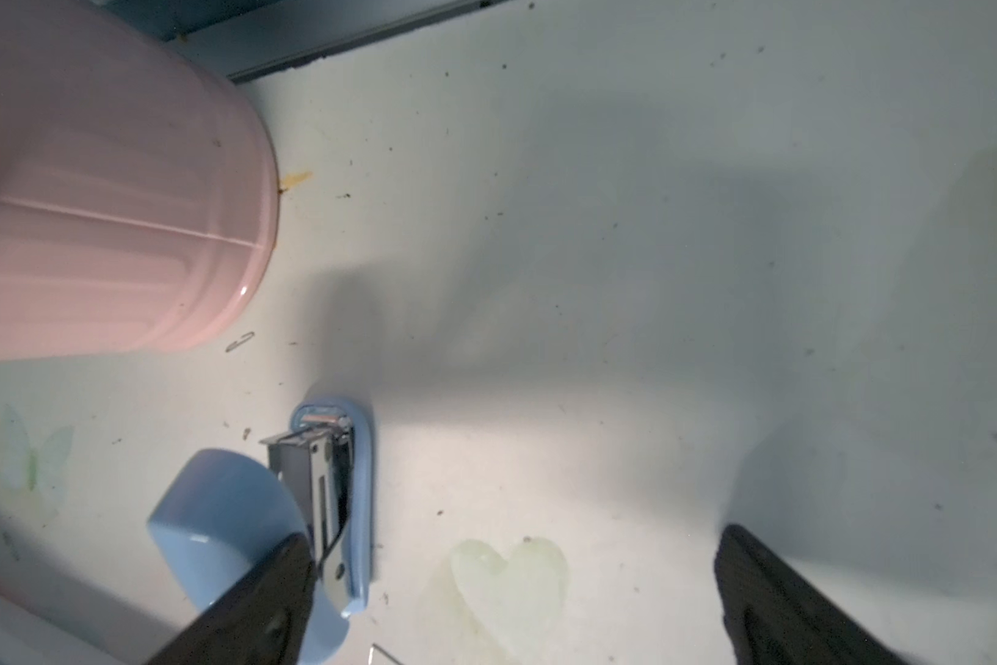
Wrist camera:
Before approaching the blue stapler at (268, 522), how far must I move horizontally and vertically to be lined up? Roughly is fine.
49 millimetres to the left, 14 millimetres up.
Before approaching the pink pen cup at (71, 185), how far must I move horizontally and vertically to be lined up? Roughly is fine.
84 millimetres to the left, 73 millimetres up.
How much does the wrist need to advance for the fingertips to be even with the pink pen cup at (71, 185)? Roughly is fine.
About 17 millimetres.
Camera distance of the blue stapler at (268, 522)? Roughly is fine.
About 85 millimetres.
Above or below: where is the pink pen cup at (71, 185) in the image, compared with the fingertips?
Above.
